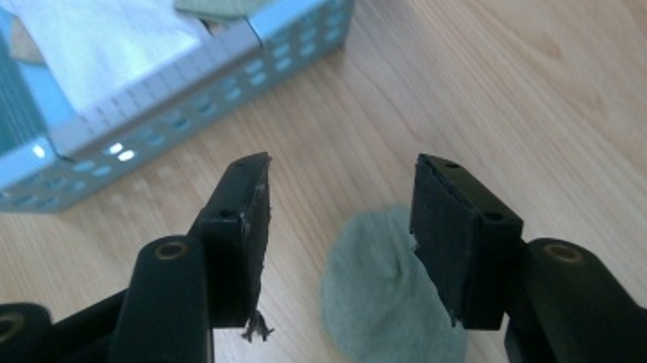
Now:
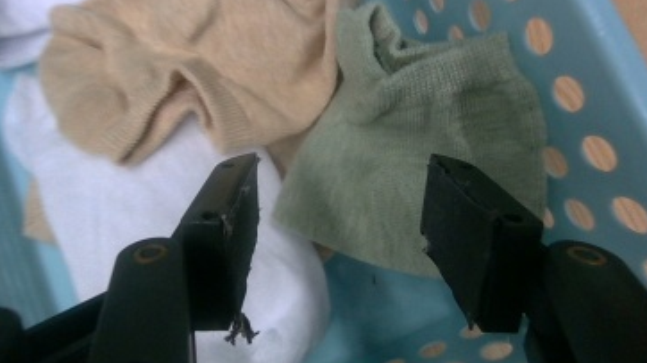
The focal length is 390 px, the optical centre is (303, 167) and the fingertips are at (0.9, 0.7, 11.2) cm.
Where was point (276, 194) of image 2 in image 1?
out of view
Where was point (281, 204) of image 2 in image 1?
out of view
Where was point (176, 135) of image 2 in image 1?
out of view
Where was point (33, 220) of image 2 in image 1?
[16, 48]
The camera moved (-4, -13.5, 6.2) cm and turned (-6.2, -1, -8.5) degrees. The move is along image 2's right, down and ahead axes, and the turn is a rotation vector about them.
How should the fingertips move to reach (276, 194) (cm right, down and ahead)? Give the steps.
Match in image 1: out of view, so can't triangulate
Depth ≈ 14.1 cm
Right of the camera = (x − centre x) × depth / focal length = (276 − 303) × 14.1 / 390 = -1.0 cm
Down from the camera = (y − centre y) × depth / focal length = (194 − 167) × 14.1 / 390 = 1.0 cm
From the fingertips = (right, down, depth) − fingertips = (-1.0, 1.0, 14.1) − (0.9, 0.7, 11.2) = (-1.9, 0.3, 2.9) cm
Would closing now pinch that exact spot? no
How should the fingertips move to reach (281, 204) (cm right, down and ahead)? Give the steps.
Match in image 1: out of view, so can't triangulate
Depth ≈ 13.5 cm
Right of the camera = (x − centre x) × depth / focal length = (281 − 303) × 13.5 / 390 = -0.8 cm
Down from the camera = (y − centre y) × depth / focal length = (204 − 167) × 13.5 / 390 = 1.3 cm
From the fingertips = (right, down, depth) − fingertips = (-0.8, 1.3, 13.5) − (0.9, 0.7, 11.2) = (-1.7, 0.6, 2.3) cm
Would closing now pinch that exact spot? no
